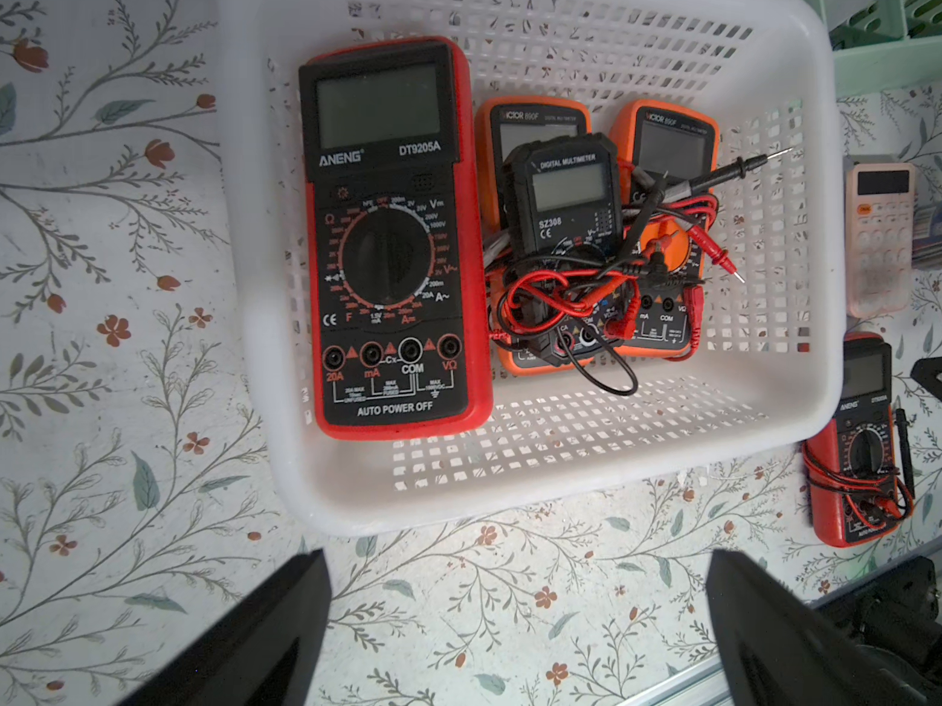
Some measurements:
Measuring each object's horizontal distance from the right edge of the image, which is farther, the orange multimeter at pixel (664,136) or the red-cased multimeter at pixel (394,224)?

the red-cased multimeter

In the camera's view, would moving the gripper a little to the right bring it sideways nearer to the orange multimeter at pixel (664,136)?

yes

